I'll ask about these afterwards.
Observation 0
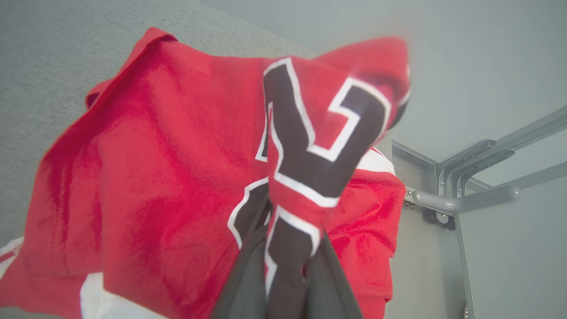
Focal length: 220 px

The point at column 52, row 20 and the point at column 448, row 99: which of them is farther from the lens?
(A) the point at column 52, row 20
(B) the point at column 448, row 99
B
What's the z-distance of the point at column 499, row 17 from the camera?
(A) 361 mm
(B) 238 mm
A
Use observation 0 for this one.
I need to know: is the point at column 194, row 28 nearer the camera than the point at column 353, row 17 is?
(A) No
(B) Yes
B
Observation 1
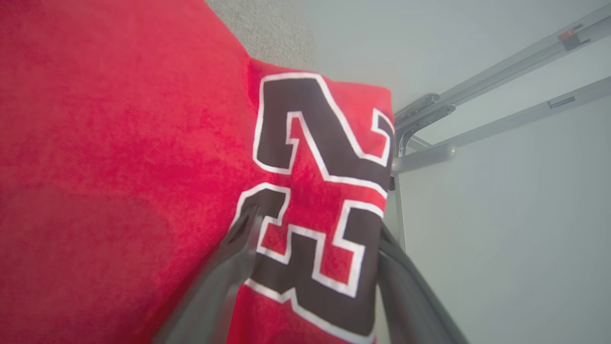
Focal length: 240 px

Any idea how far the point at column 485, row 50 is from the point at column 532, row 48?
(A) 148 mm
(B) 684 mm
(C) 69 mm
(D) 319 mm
C
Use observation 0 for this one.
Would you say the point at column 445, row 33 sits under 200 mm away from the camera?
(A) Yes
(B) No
B
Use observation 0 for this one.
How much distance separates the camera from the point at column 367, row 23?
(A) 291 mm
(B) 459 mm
B
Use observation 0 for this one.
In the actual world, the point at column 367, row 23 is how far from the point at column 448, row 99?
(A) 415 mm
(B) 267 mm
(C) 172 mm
B
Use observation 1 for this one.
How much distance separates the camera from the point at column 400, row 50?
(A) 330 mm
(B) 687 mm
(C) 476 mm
C
